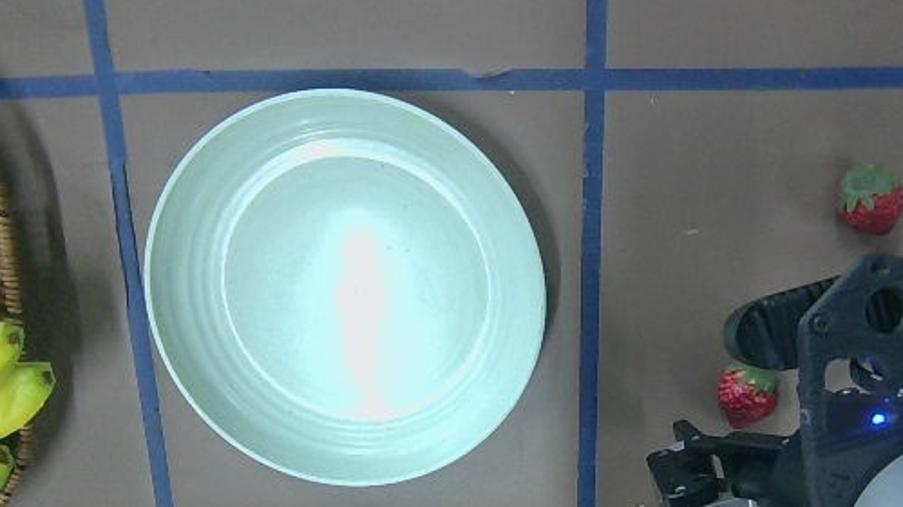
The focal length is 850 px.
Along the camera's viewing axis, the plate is 43.2cm out.
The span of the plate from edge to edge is 19.6cm.
